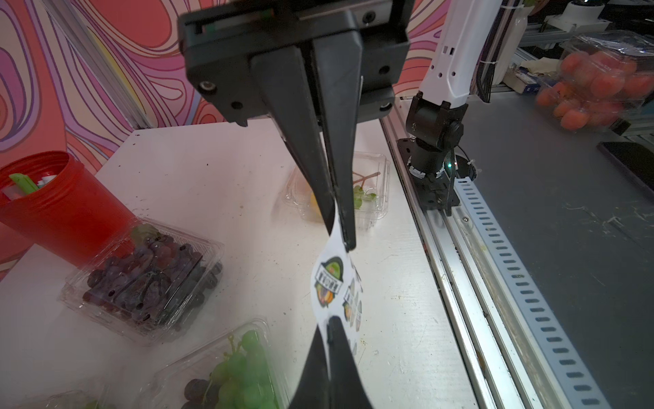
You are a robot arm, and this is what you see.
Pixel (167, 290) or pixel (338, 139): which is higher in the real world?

Pixel (338, 139)

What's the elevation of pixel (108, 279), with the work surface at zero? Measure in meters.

0.065 m

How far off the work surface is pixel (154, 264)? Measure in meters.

0.067 m

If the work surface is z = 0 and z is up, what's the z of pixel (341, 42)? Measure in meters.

0.304 m

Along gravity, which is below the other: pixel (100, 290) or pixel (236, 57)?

Pixel (100, 290)

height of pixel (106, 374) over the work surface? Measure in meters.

0.000 m

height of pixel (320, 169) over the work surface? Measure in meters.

0.270 m

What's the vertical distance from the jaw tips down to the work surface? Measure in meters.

0.230 m

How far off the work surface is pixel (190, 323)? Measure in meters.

0.000 m

